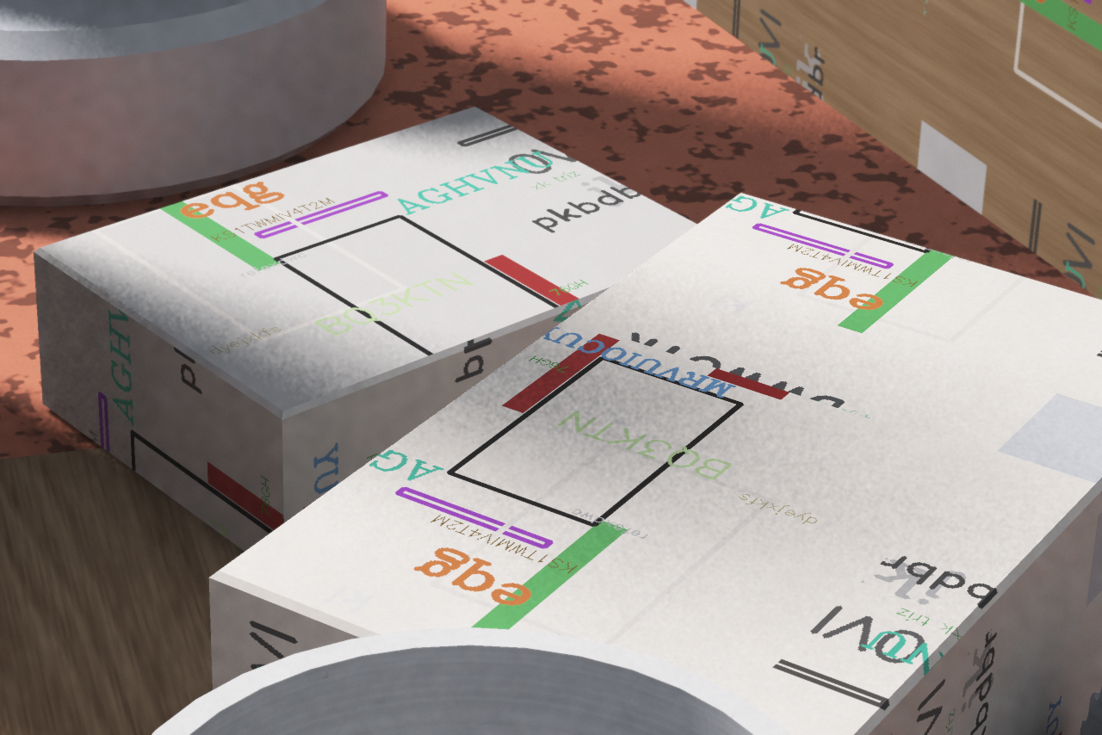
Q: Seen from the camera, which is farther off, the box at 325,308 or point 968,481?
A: box at 325,308
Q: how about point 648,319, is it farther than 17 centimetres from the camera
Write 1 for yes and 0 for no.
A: 1
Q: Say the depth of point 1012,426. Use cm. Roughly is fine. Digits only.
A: 39
